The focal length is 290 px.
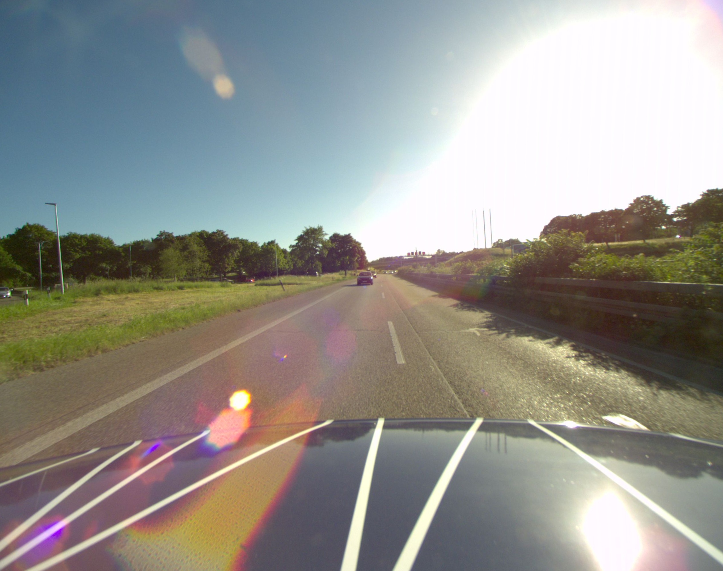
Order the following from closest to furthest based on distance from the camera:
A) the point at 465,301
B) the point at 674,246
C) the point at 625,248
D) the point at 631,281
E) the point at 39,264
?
the point at 631,281
the point at 465,301
the point at 674,246
the point at 625,248
the point at 39,264

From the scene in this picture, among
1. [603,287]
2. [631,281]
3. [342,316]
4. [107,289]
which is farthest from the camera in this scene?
[107,289]

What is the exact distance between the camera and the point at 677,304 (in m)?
4.89

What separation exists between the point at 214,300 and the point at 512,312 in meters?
17.2

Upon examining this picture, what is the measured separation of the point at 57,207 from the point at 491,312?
3791 centimetres

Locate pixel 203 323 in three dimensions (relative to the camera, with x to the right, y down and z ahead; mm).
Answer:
(-5292, 1275, 10347)

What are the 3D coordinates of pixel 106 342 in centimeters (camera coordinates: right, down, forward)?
(-583, 130, 723)

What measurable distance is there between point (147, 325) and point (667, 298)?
1274 cm

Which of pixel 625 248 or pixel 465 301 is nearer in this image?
pixel 465 301

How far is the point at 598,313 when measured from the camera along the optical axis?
6.41 meters

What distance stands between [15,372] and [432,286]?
80.5 ft

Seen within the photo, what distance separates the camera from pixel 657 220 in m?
71.1

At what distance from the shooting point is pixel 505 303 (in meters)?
10.8

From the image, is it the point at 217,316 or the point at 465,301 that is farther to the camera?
the point at 465,301

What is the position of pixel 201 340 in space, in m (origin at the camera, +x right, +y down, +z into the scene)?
(-4.10, 1.42, 7.96)

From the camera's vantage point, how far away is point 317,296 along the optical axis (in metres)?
20.6

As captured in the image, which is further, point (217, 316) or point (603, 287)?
point (217, 316)

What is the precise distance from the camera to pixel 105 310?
15.5m

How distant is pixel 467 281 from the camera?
18.0 meters

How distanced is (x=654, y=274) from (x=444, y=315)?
562 cm

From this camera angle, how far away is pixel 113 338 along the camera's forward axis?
750 cm

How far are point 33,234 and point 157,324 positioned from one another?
311 ft

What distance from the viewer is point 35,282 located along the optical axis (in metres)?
75.0
